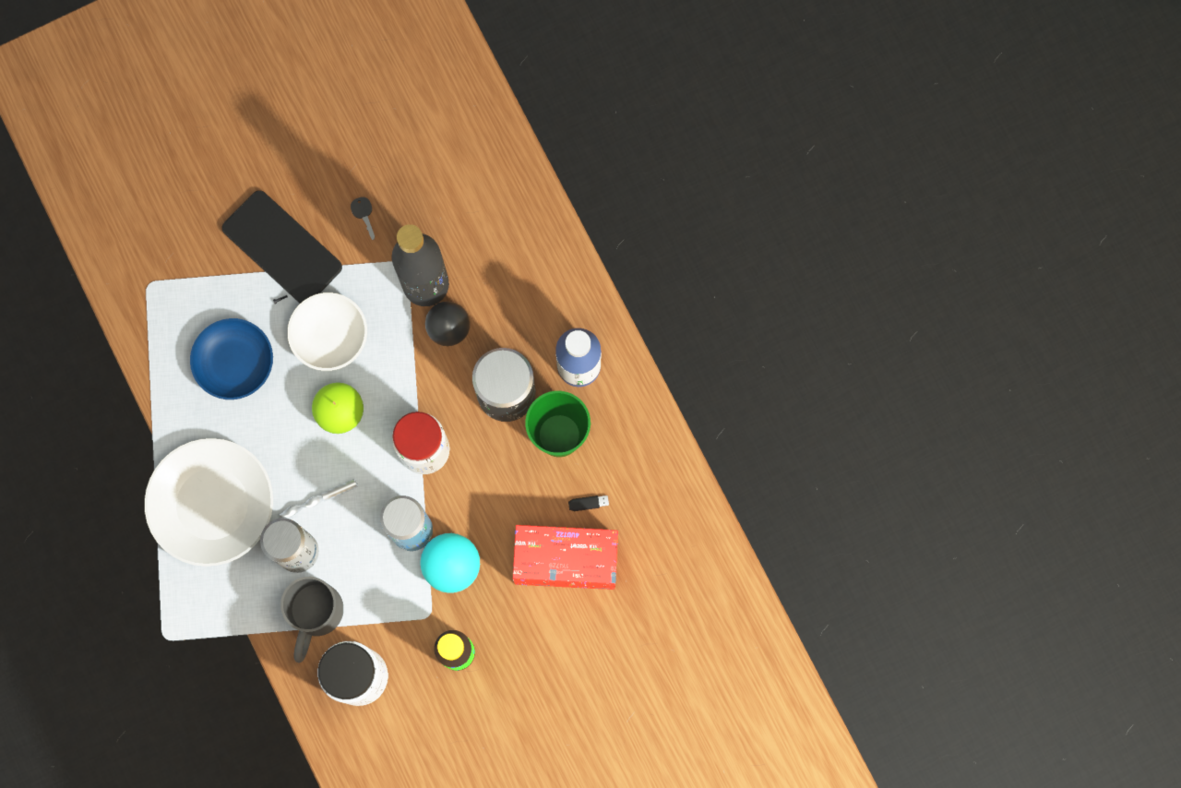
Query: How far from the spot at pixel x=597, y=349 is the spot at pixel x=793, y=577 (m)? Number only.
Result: 0.87
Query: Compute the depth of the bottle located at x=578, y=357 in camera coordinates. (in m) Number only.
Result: 2.46
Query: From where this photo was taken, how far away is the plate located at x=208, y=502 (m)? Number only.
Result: 2.55
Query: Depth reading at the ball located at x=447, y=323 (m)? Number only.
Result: 2.54
